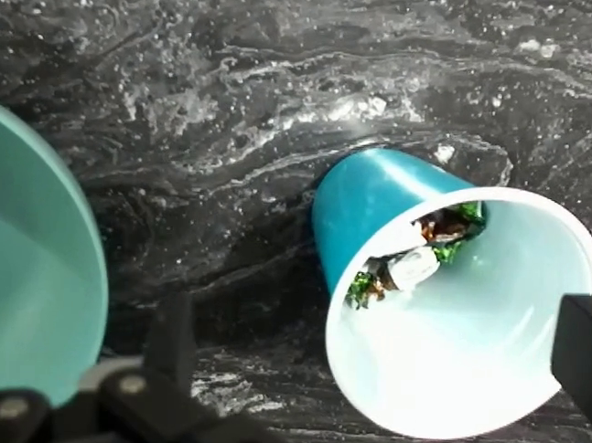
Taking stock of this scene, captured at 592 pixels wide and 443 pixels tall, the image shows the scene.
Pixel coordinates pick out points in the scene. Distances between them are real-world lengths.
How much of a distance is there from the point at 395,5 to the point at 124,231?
0.520ft

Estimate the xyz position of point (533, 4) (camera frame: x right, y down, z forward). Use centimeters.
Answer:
(10.6, -9.8, 31.4)

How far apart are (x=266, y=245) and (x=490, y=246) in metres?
0.103

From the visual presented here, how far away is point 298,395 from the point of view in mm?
363

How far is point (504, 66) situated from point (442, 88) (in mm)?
30

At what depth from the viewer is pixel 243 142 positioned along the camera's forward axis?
30.8 cm

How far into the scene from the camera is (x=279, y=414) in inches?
14.37

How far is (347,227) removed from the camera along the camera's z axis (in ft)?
0.814

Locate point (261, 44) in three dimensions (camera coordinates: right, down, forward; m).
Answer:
(-0.016, -0.077, 0.295)

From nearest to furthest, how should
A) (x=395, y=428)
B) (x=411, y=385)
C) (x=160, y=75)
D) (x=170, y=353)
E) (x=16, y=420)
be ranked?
(x=16, y=420) < (x=170, y=353) < (x=395, y=428) < (x=411, y=385) < (x=160, y=75)

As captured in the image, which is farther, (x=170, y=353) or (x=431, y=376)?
(x=431, y=376)

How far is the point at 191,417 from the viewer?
0.100m

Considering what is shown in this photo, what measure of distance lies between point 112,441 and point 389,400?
151 millimetres

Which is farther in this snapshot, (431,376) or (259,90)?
(259,90)

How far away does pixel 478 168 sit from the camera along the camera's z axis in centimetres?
34.0

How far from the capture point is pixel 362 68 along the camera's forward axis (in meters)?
0.309

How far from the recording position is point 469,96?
0.325 meters

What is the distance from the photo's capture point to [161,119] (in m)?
0.297

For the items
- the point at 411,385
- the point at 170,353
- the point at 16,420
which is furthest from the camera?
the point at 411,385

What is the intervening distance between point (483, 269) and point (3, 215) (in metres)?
0.213

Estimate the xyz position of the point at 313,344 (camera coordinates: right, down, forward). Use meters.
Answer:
(0.009, 0.065, 0.353)

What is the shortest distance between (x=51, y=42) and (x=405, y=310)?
19.3cm

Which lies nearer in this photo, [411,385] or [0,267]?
[411,385]
